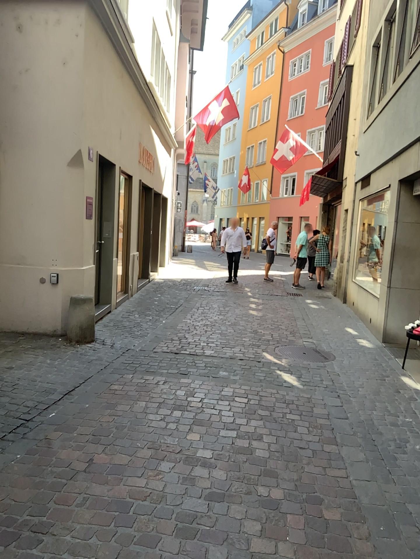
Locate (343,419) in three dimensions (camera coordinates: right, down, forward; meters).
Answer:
(1.05, 1.12, 3.70)

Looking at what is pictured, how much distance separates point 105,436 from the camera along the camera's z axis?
10.2ft

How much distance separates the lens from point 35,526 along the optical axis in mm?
2150

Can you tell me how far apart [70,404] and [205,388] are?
1.18 meters

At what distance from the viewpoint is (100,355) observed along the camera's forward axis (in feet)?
16.3

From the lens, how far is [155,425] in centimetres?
332

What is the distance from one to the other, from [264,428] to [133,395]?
1.14 m

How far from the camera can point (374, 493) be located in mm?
2660

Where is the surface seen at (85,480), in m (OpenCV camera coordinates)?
(-0.68, 1.10, 2.55)

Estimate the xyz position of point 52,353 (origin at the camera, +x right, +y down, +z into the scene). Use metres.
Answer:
(-1.64, 0.79, 4.87)

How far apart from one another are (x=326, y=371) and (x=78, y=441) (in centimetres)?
279

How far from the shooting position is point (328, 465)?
2.94 m

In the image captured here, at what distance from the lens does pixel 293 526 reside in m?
2.29

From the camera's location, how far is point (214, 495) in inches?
98.0

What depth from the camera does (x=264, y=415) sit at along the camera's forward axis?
367 cm
